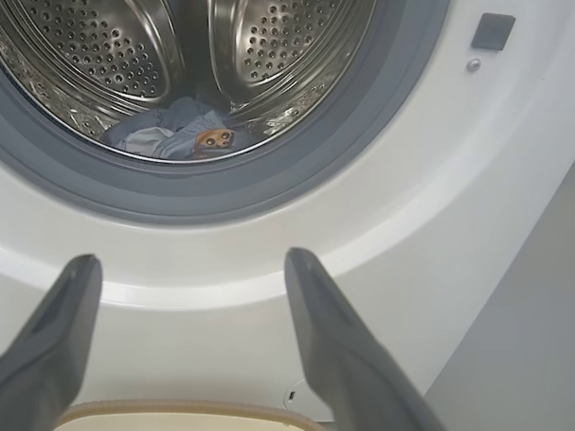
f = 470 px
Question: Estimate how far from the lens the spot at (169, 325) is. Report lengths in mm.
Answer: 400 millimetres

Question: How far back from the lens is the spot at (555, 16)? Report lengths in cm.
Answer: 29.6 centimetres

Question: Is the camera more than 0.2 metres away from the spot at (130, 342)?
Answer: Yes

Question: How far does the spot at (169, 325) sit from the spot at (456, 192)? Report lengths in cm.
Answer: 25.3 centimetres

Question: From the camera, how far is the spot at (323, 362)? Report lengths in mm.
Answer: 82 millimetres

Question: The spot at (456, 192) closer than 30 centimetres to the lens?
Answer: No

